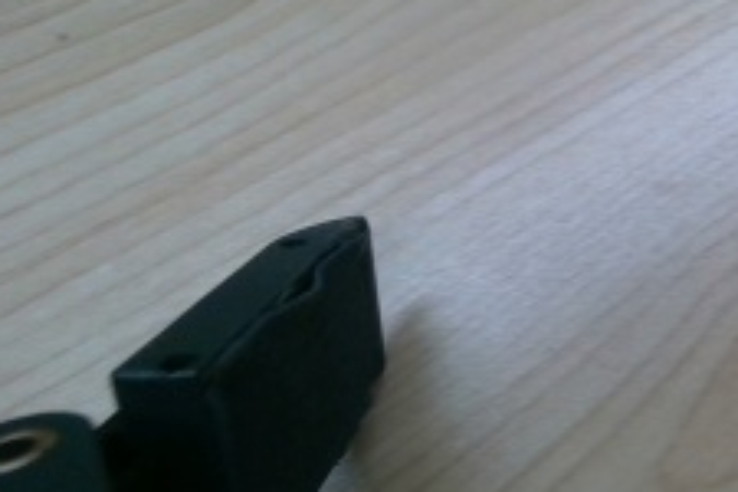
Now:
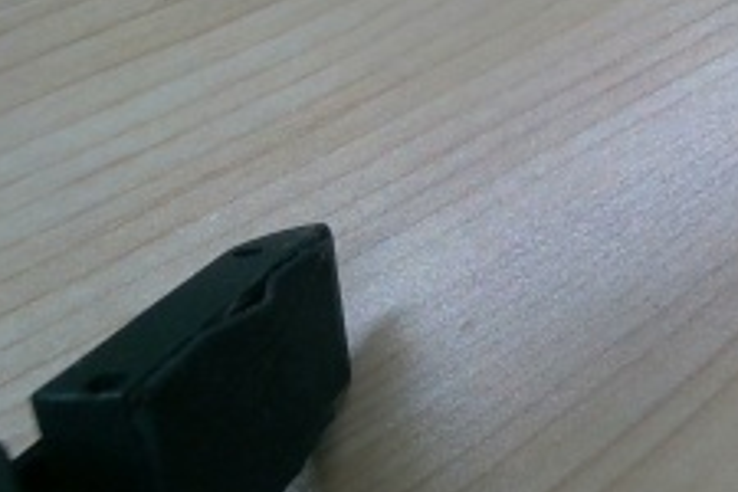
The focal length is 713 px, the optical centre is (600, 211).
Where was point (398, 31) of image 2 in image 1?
[301, 68]
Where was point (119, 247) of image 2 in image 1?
[9, 302]
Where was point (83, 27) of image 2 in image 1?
out of view
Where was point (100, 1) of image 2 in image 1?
out of view
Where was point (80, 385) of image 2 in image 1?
on the gripper
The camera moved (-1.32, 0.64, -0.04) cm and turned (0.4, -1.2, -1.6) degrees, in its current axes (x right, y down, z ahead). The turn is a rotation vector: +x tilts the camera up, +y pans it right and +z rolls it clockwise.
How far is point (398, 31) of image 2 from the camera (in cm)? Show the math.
Same point in image 1: (301, 68)
Lens distortion: small
Without the rotation = (301, 68) rotated by (-0.4, 1.2, 1.6) degrees = (323, 66)
Shift in x = 323 − 398 = -75 px
Pixels from centre = 323 − 600 = -277 px
Depth = (focal length × move right − pixels from centre × move ahead) ÷ shift = (713 × (-1.32) − (-277) × (-0.04)) ÷ (-75) = (-941.16 − 11.08) ÷ (-75) = -952.24 ÷ (-75) = 12.7 cm
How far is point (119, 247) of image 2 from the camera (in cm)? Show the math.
Same point in image 1: (9, 302)
Lens distortion: too large to triangulate
Estimated depth ≈ 10.6 cm
